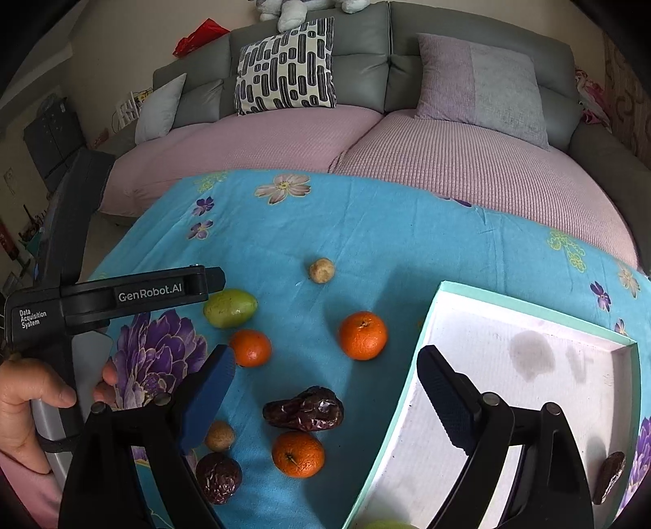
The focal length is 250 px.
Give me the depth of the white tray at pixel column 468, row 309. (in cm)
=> About 19.7 centimetres
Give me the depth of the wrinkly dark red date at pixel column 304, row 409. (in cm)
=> About 14.3 centimetres
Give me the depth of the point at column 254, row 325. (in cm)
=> About 22.5 centimetres
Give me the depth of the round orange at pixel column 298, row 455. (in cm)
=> About 13.1 centimetres
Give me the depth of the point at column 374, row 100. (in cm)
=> About 71.1 centimetres
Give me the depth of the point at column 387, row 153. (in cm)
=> About 41.1 centimetres
